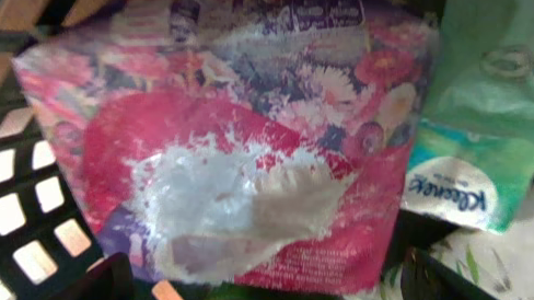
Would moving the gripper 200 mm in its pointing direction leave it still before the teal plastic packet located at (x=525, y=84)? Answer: no
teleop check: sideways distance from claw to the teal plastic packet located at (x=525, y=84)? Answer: right: 10.7 cm
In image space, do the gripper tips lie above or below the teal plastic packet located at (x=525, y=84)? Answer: below
